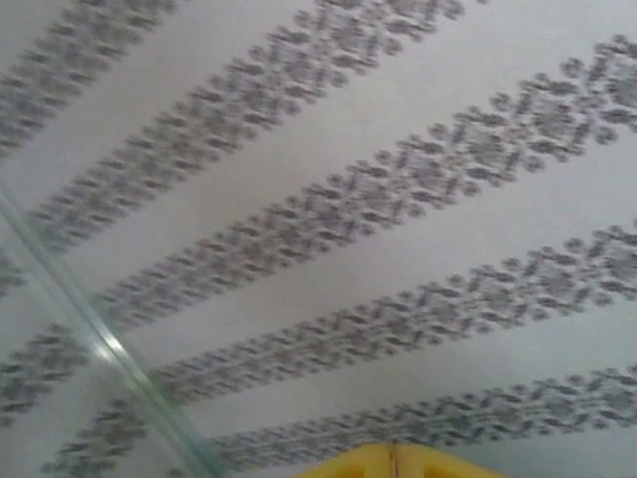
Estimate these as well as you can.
Question: camera to point <119, 464> distance pls
Tell me briefly.
Answer: I'd estimate 876 millimeters.

Question: Guess how far point <185, 77> is from the lens. Tell me briefly.
Answer: Point <185, 77> sits about 613 millimeters away.

Question: How far does point <185, 77> sit from point <16, 286>? Tell me briefly.
Answer: That's roughly 418 millimeters.

Question: Work out how far point <119, 464> is from point <587, 115>. Tell me briefly.
Answer: 759 millimeters or so.

